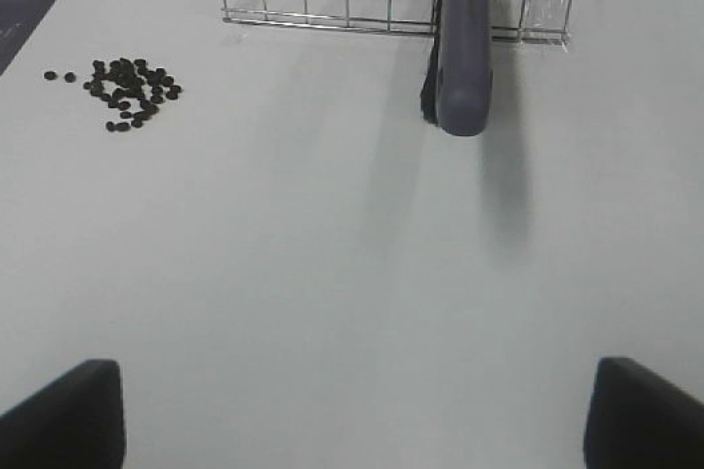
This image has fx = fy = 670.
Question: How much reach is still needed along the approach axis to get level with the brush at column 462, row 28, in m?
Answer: 0.26 m in the pointing direction.

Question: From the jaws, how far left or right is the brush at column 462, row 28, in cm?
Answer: 6 cm to the right, more or less.

